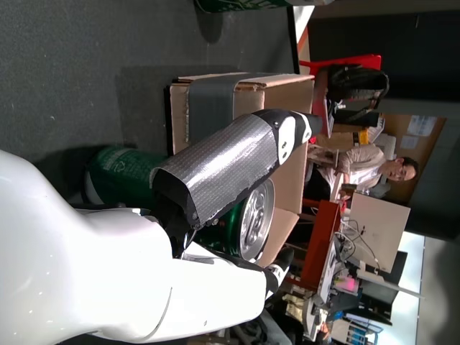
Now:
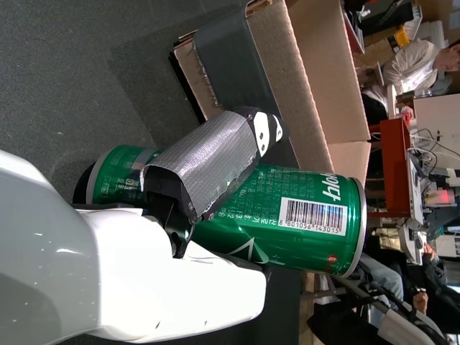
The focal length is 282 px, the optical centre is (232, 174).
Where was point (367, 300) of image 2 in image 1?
out of view
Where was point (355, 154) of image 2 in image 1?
[283, 222]
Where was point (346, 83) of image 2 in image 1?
[296, 162]
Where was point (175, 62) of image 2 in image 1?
[168, 95]
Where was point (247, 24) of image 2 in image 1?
[233, 96]
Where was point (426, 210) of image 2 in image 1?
[333, 291]
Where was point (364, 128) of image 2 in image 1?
[298, 203]
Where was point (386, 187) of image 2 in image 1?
[306, 258]
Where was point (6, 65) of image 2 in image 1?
[36, 52]
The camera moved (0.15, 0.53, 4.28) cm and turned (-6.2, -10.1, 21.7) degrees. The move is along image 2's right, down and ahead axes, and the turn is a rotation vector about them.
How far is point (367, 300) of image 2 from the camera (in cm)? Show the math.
Same point in image 1: out of view, so can't triangulate
Depth by eye ≈ 116.0 cm
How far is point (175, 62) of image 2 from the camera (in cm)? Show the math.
Same point in image 1: (168, 95)
Lens distortion: small
With the camera's turn undone = (168, 95) rotated by (6.2, 10.1, -21.7) degrees = (186, 85)
Shift in y = 85 - 62 = 23 px
Pixels from centre = 85 - 174 = -89 px
Depth = (focal length * move down - pixels from centre * move ahead) / shift = (282 * 0.53 - (-89) * 4.28) / 23 = (149.46 - (-380.92)) / 23 = 530.38 / 23 = 23.1 cm
